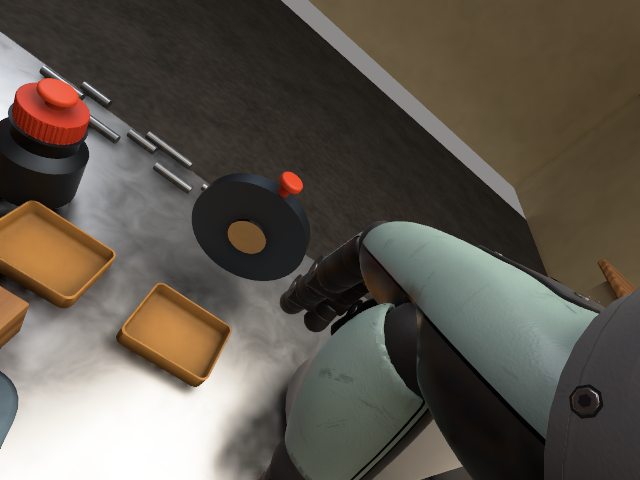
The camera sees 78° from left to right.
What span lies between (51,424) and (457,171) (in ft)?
17.462

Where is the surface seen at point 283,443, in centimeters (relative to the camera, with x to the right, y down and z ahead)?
(-1.0, 5.4, 10.6)

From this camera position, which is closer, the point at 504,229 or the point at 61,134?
the point at 61,134

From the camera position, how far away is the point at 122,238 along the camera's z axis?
1.852 ft

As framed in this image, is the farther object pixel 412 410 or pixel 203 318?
pixel 203 318

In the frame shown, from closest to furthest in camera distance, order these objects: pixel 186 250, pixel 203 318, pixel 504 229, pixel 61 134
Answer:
pixel 61 134
pixel 203 318
pixel 186 250
pixel 504 229

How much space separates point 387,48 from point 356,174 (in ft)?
11.606

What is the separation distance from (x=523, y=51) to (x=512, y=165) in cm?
172.8

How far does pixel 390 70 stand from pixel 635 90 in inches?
133.87

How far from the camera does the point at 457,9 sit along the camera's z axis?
5418 mm

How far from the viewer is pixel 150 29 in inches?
104.79

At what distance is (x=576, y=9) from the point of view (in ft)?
16.899

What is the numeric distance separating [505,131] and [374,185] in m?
3.942

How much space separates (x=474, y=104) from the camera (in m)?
6.069

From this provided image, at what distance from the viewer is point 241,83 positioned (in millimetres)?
2993

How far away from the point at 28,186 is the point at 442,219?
12.169 ft

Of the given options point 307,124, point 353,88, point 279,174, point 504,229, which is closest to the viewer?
point 279,174

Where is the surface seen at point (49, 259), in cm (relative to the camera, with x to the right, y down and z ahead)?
(-32.9, 2.4, 48.3)

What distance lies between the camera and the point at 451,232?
149.35 inches

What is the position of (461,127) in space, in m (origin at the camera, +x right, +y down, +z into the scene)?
(2.250, -1.788, 6.306)

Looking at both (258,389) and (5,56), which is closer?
(258,389)

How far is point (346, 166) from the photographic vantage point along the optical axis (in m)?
3.249

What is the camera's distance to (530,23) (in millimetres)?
5339
